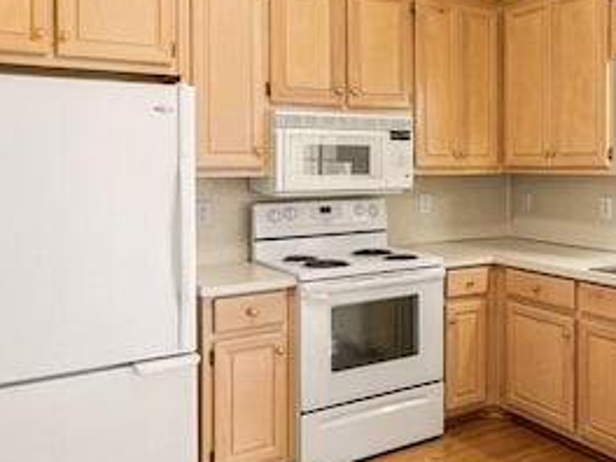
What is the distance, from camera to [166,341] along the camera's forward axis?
2755 mm

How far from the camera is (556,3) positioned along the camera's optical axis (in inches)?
135

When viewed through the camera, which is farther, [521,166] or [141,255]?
[521,166]

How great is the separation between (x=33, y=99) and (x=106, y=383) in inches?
38.4

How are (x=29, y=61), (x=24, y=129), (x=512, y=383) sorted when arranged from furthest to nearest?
(x=512, y=383) → (x=29, y=61) → (x=24, y=129)

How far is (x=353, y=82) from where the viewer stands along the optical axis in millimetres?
3502

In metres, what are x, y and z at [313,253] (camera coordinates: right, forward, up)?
(0.05, 3.72, -0.11)

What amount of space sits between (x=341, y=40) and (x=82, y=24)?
1126 millimetres

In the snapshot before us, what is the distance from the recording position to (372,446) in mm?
3316

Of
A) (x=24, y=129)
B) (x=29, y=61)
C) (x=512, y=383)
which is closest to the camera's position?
(x=24, y=129)

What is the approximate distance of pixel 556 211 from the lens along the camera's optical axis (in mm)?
3956

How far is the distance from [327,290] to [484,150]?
134cm

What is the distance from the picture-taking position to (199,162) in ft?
10.6

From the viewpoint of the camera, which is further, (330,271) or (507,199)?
(507,199)

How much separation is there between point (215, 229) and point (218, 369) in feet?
2.67

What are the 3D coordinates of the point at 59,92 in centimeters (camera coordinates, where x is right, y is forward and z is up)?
(-78, 254, 47)

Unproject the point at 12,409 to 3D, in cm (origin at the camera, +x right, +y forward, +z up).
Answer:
(-88, 257, -55)

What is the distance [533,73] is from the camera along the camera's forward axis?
11.9ft

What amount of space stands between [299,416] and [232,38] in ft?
5.52

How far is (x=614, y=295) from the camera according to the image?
9.32ft

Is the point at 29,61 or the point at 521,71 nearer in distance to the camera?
the point at 29,61

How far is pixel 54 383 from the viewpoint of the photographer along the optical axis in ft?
8.57

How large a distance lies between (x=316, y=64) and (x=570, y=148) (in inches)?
53.0
